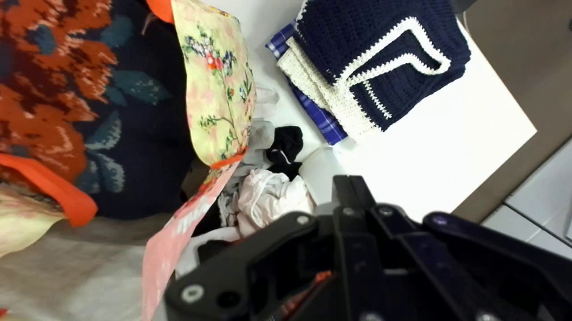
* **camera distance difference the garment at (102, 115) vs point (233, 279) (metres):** 0.314
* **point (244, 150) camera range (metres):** 0.444
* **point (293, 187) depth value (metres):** 0.610
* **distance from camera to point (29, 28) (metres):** 0.351
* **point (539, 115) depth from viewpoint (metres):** 1.950
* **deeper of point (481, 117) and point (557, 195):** point (557, 195)
